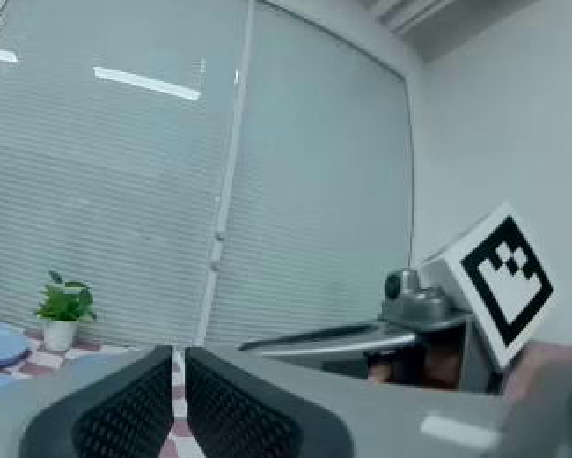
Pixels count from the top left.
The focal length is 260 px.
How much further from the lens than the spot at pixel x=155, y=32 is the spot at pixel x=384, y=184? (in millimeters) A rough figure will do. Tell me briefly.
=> Around 607 millimeters deeper.
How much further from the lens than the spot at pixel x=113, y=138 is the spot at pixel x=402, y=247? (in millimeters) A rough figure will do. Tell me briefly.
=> Around 748 millimeters deeper.
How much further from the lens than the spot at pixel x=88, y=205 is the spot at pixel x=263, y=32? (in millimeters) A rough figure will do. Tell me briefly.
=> Around 431 millimeters deeper.
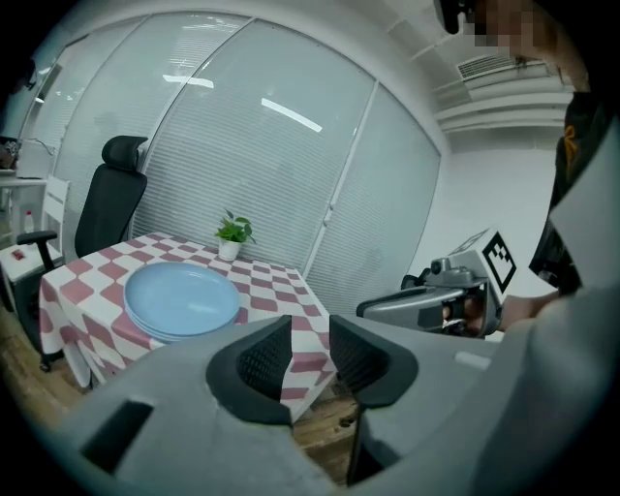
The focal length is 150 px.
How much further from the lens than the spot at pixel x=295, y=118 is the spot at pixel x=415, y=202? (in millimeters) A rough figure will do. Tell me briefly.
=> Around 479 millimeters deeper.
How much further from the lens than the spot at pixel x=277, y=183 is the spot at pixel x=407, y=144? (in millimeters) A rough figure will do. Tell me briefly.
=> Around 244 millimeters deeper.
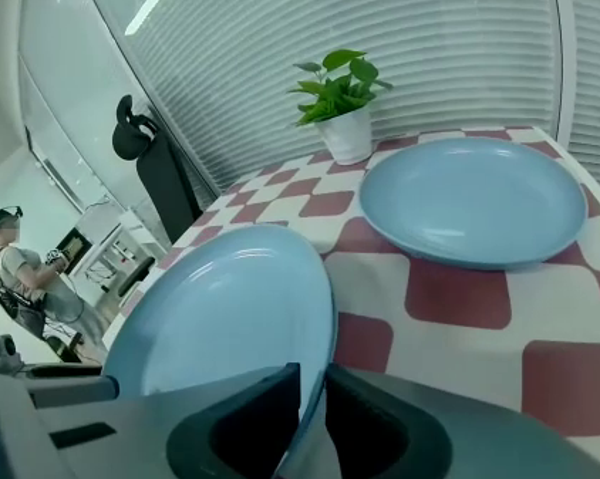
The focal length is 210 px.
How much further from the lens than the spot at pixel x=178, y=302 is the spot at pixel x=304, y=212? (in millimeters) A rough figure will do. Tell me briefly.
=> Around 116 millimeters deeper.
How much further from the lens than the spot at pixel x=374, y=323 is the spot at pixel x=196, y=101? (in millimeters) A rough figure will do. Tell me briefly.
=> Around 440 millimeters deeper.
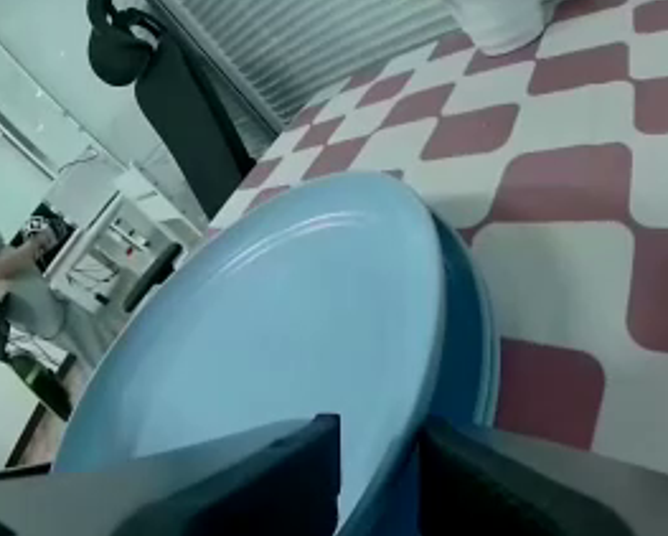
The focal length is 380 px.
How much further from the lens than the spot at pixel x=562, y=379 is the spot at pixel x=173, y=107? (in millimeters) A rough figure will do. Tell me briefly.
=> Around 594 millimeters deeper.
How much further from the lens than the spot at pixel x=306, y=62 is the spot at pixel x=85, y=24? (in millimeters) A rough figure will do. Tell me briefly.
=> Around 167 millimeters deeper.
